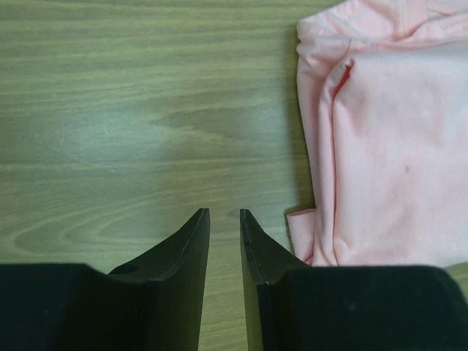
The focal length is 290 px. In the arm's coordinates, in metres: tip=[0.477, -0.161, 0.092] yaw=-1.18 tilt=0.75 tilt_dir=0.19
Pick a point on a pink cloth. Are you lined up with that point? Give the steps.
Pink cloth: pixel (382, 74)
Going straight down, the gripper lands at: (211, 190)
Error right in the image ≈ 0.096 m
Error up in the image ≈ 0.075 m
Image right, in the arm's axes = (cos(yaw), sin(yaw)) = (cos(-1.18), sin(-1.18)) = (0.381, -0.925)
Image up, in the arm's axes = (-sin(yaw), cos(yaw)) = (0.925, 0.381)
Move = error right × image right + error up × image up = 0.096 × (0.381, -0.925) + 0.075 × (0.925, 0.381) = (0.106, -0.060) m
New position = tip + move = (0.477, -0.161) + (0.106, -0.060) = (0.583, -0.221) m
Distance to move = √(0.106² + (-0.060)²) = 0.122 m
Lined up (within 0.02 m)? 0.122 ≥ 0.02, so no
